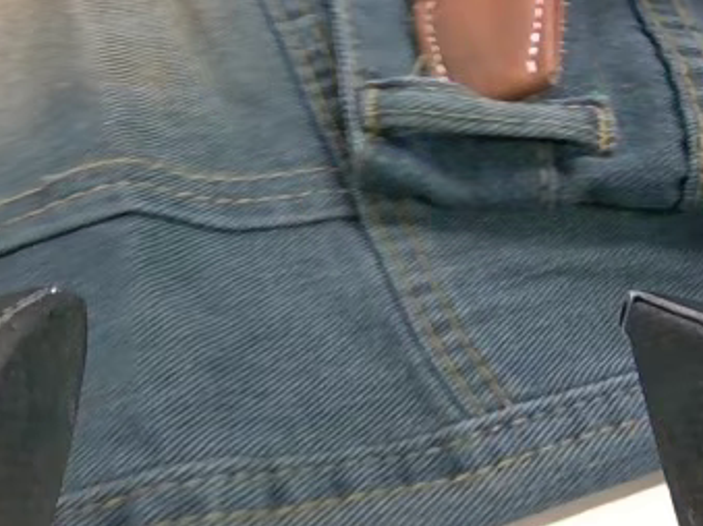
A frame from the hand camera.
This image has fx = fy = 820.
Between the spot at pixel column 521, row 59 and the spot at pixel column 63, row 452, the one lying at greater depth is the spot at pixel column 521, row 59.
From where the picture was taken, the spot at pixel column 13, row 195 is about 17.6 cm away.
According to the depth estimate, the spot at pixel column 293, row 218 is 17.4 cm from the camera.
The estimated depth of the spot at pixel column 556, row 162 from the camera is 18.5 cm.
